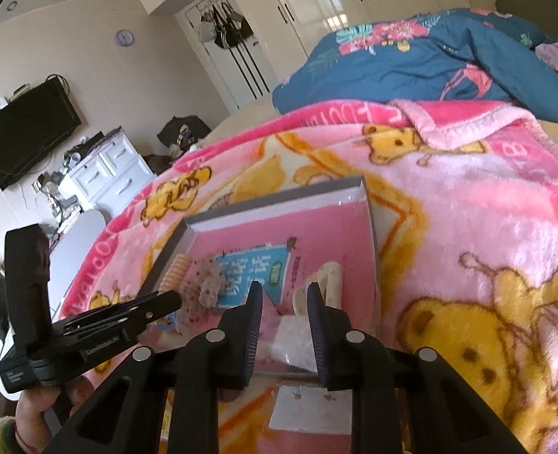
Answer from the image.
Input: What is the depth value of the surface at [223, 102]? Answer in m.
Output: Approximately 3.106 metres.
Input: How much deeper does the surface at [146, 50] sit in the image than the surface at [473, 123]? Answer in m.
Output: Approximately 1.534 metres.
Input: how much behind the surface at [339, 259] is the surface at [337, 38]
Answer in m.
Output: Approximately 0.232 metres.
Input: What distance separates the surface at [473, 123] from the surface at [337, 38]? Answer in m.
Output: Approximately 0.418 metres.
Input: Depth to the surface at [250, 67], please. Answer in m.
Output: Approximately 2.723 metres.
Input: What's the depth to the surface at [407, 93]? Answer in m.
Output: Approximately 0.380 metres.
Input: Let me check the distance from the surface at [250, 67] to the surface at [407, 93]. Answer in m.
Output: Approximately 3.059 metres.
Input: Please give distance of the surface at [146, 50] from the surface at [223, 102]. Answer in m.
Output: Approximately 1.444 metres.
